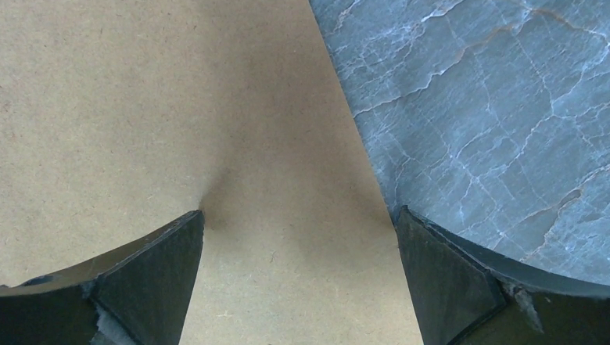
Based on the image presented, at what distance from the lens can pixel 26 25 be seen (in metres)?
0.14

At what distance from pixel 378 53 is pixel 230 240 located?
105 millimetres

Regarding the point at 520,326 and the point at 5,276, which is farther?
the point at 5,276

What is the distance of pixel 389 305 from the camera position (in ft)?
0.54

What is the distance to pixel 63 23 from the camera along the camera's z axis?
0.14 m

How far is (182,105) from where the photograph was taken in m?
0.14

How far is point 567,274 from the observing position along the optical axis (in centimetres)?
15.8

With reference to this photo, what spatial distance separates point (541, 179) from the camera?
148mm

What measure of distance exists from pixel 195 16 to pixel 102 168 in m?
0.08

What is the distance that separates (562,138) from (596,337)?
0.393 ft

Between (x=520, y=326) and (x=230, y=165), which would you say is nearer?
(x=520, y=326)

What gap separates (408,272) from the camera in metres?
0.13

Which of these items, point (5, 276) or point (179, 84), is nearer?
point (179, 84)

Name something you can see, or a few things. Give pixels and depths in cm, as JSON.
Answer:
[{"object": "brown board", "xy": [130, 107], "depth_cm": 14.5}]

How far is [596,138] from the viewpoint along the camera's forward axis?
0.14 metres

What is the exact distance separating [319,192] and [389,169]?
0.106 feet

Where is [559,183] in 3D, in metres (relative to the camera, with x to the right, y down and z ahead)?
(0.112, 0.005, 0.148)

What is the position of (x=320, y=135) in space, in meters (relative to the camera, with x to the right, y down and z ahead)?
(0.007, -0.016, 0.146)
